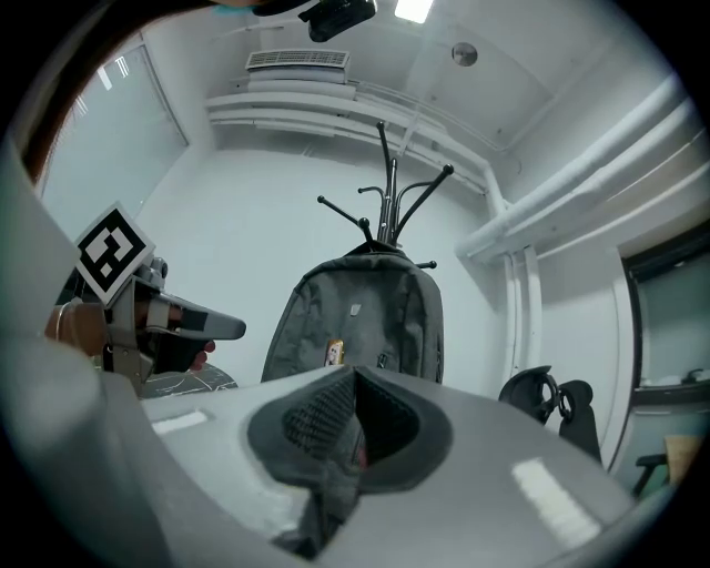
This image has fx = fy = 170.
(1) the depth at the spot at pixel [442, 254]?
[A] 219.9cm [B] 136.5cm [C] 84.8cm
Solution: B
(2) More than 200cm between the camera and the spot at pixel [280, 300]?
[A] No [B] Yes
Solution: A
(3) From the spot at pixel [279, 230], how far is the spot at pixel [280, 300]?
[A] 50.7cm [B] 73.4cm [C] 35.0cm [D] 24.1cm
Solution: A
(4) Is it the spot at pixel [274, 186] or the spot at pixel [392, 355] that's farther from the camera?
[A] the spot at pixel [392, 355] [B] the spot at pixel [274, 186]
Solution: B
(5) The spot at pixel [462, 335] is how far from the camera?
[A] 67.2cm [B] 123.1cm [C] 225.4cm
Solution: B
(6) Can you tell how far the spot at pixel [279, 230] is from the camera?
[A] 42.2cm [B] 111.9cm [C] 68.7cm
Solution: B
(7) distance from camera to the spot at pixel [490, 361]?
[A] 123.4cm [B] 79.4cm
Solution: A
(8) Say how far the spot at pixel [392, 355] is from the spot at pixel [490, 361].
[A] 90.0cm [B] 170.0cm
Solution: B
